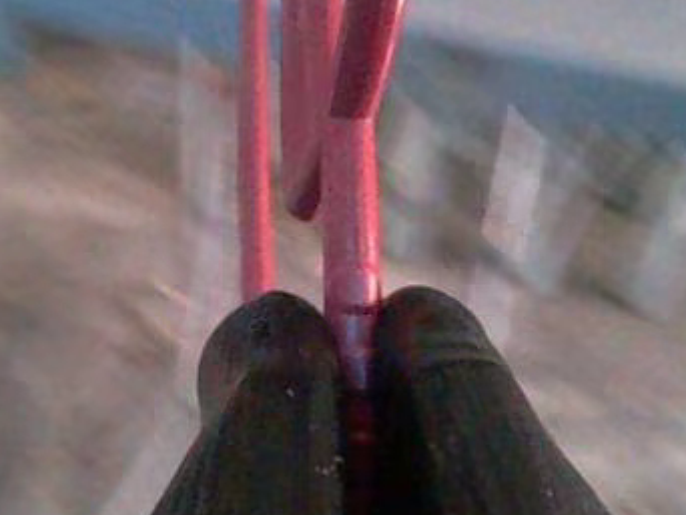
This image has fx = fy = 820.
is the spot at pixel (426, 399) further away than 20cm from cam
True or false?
False

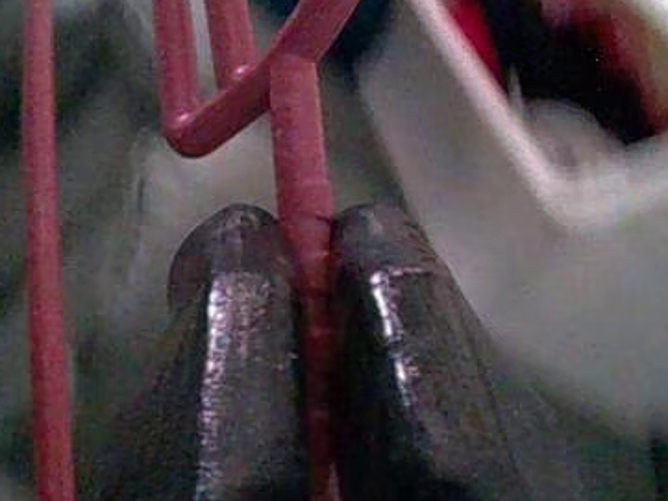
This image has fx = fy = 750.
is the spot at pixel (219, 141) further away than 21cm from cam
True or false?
False

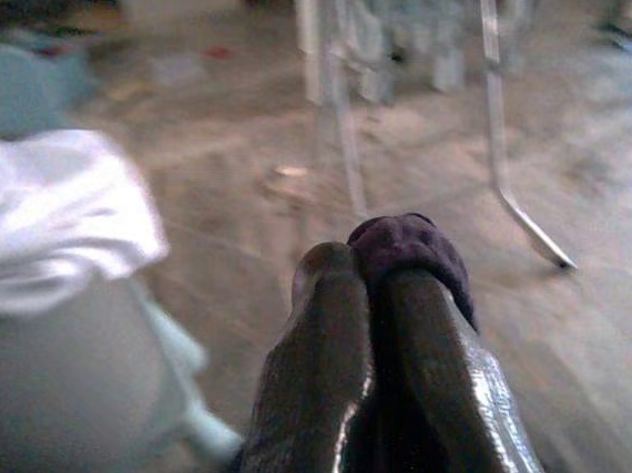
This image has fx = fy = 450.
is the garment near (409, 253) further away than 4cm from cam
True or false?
True

